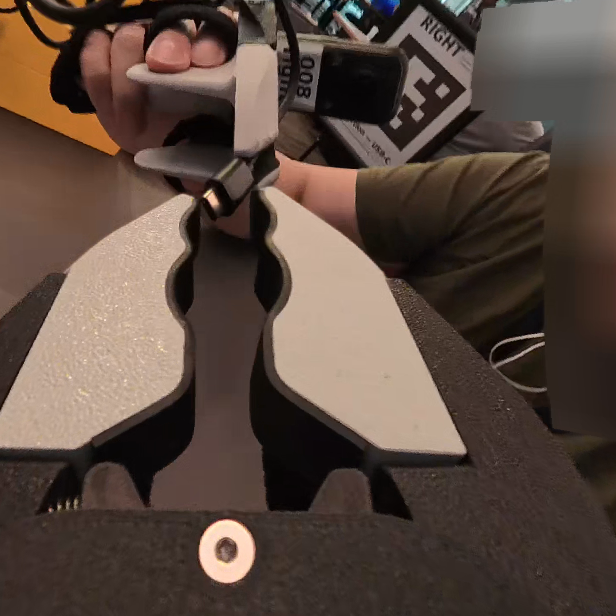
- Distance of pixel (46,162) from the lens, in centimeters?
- Approximately 34.5 centimeters.
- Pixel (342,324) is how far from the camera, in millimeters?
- 88 millimeters, roughly.
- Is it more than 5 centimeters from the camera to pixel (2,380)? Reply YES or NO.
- YES
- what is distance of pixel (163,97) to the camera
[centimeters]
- The camera is 20.6 centimeters from pixel (163,97).
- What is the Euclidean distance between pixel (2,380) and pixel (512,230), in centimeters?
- It comes to 44.3 centimeters.
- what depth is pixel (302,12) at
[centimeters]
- Depth: 420.9 centimeters.
